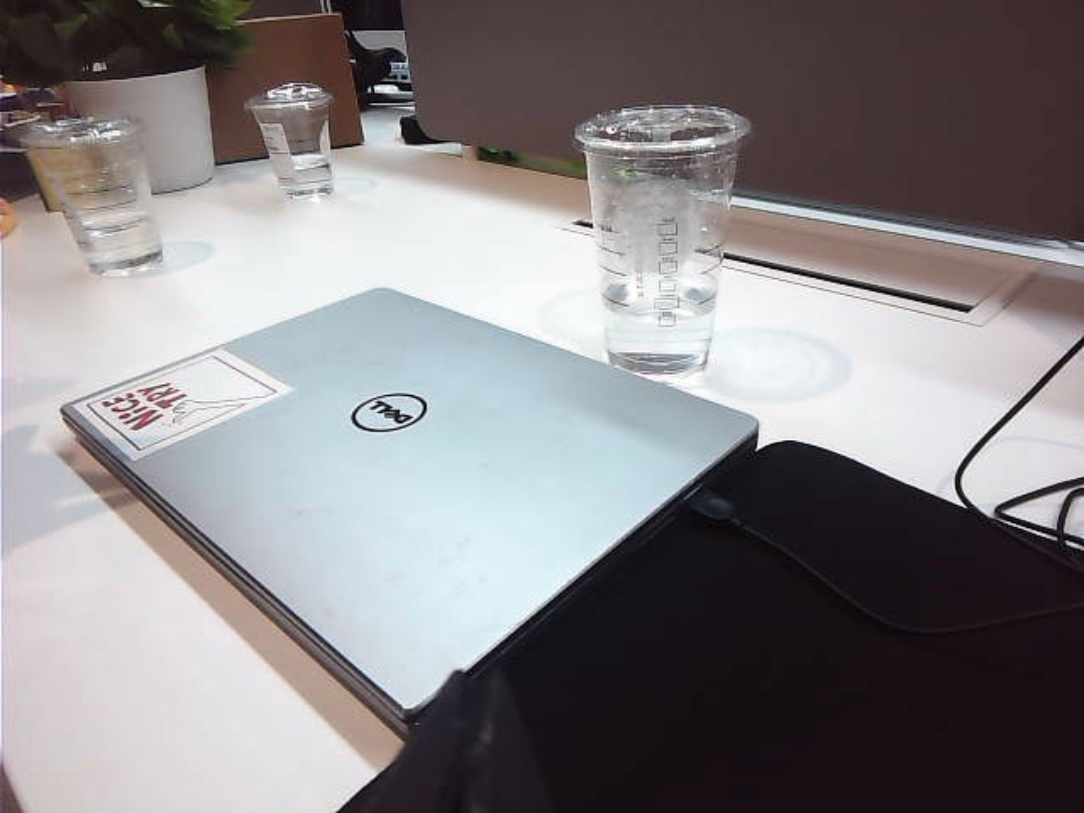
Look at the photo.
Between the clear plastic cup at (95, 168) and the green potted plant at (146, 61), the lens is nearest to the clear plastic cup.
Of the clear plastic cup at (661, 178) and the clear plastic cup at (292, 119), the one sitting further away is the clear plastic cup at (292, 119).
